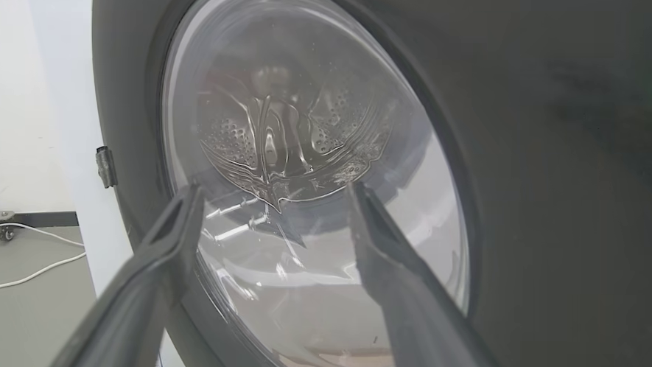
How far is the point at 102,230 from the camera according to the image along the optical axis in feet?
1.480

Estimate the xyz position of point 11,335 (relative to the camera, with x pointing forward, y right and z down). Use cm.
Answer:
(68.6, -66.7, 32.7)

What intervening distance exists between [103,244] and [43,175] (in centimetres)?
73.4

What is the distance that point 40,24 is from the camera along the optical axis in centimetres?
33.7

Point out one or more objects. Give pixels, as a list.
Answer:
- door (550, 138)

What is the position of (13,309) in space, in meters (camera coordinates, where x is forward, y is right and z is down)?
(0.743, -0.716, 0.294)

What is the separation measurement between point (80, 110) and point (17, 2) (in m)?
0.690

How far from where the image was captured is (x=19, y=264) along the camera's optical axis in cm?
87.7

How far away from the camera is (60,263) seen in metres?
0.894

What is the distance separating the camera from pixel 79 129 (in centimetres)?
38.8

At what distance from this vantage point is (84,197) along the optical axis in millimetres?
426

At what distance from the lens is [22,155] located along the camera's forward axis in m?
0.923

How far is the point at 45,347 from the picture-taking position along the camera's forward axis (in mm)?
669
